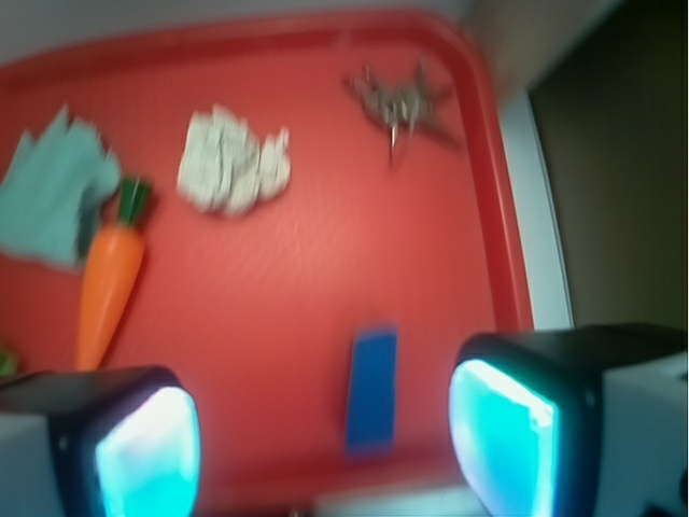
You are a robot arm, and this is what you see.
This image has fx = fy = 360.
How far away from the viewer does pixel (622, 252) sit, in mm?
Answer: 201 mm
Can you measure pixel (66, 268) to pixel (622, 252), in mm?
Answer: 350 mm
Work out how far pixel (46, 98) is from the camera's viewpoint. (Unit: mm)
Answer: 235 mm
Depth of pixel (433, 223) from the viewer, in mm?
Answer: 237 mm
